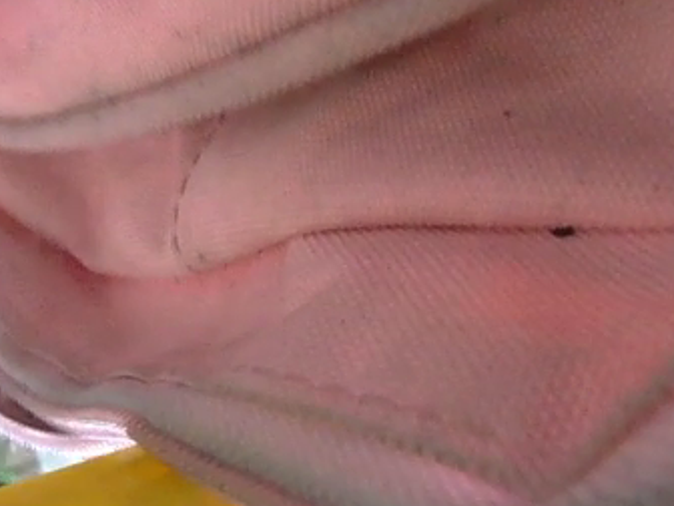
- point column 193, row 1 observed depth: 4 in
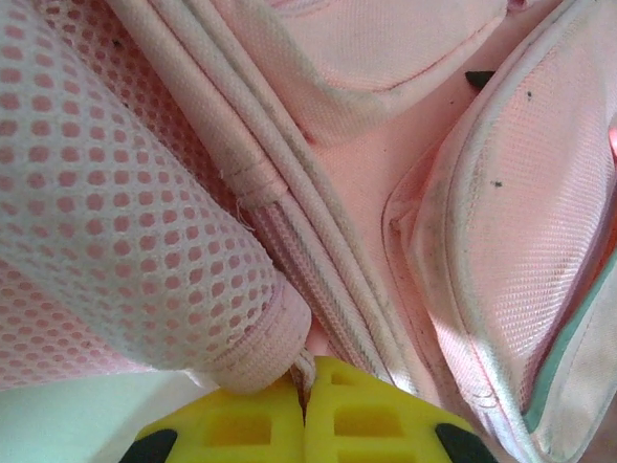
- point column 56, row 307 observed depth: 3 in
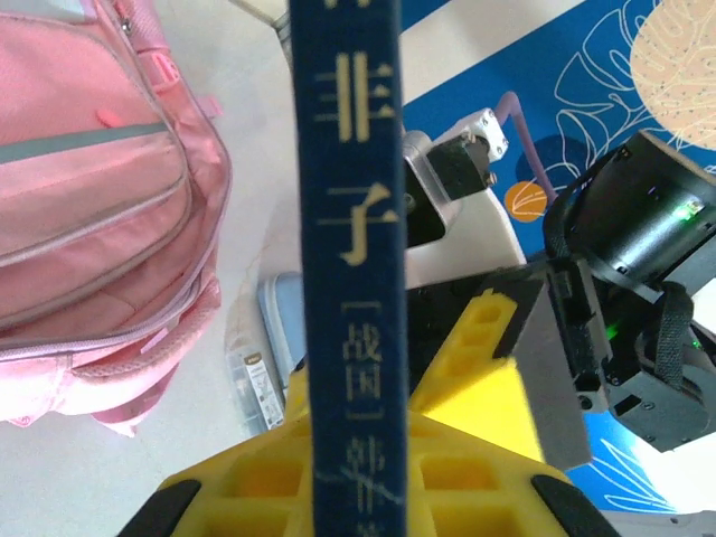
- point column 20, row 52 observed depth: 11 in
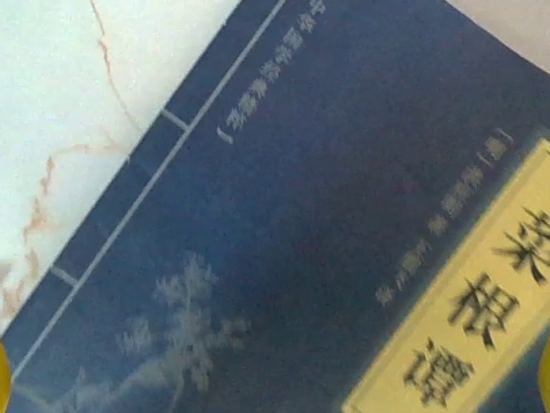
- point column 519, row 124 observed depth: 5 in
